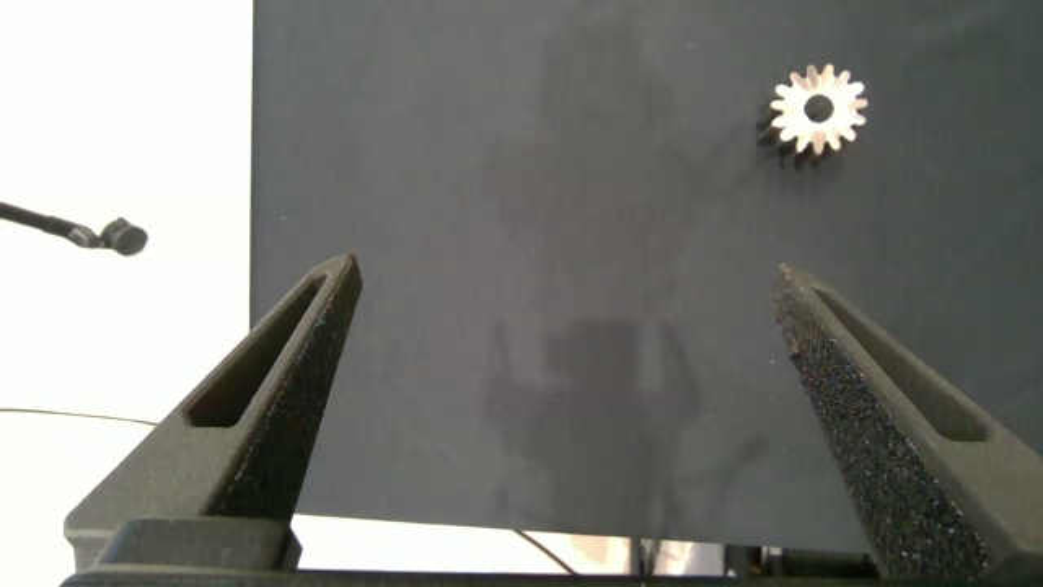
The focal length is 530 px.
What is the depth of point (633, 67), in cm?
34.3
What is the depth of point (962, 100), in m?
0.31
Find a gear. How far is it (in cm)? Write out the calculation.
Position in the image: (820, 103)
Edge pixels: (771, 109), (861, 109)
Apparent size = 861 - 771 = 90 px
True size: about 4.8 cm
Depth = focal length * true size / apparent size = 530 * 4.8 / 90 = 28.3 cm
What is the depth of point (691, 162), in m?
0.34
